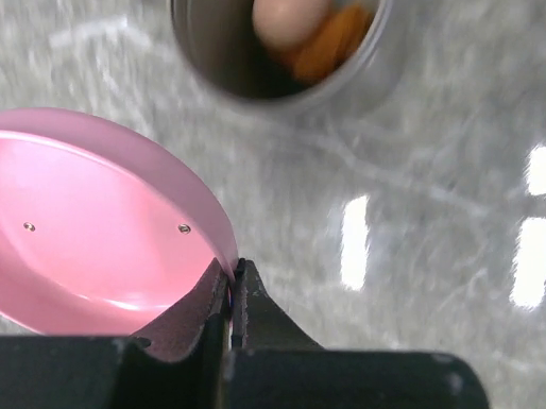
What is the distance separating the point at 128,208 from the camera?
0.467 ft

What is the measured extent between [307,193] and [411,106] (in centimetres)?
10.6

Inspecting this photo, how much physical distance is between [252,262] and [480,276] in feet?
0.813

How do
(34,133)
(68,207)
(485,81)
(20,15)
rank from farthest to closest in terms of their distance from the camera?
(20,15)
(485,81)
(68,207)
(34,133)

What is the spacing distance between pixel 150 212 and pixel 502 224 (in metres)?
0.272

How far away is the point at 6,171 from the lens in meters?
0.136

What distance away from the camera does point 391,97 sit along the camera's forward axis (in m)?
0.324

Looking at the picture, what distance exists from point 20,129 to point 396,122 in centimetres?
27.7

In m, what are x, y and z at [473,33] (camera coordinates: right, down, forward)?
(0.140, -0.120, 0.301)

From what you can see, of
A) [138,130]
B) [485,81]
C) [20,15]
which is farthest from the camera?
[20,15]

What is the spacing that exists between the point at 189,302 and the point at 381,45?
283 mm

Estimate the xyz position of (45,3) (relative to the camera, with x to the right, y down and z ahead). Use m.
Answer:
(-0.235, -0.207, 0.421)

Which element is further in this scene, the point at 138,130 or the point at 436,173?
the point at 138,130

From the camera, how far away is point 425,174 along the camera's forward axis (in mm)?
325

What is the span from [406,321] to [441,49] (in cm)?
21.2

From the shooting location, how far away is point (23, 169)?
135mm

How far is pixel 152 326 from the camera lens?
0.278 ft

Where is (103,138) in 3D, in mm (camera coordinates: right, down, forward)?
(-45, -17, 108)

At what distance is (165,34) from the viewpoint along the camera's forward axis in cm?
38.1

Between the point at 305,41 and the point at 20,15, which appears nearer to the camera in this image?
the point at 305,41

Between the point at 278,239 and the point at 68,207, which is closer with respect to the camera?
the point at 68,207

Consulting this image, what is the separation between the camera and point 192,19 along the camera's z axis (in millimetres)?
226

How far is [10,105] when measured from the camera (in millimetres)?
458
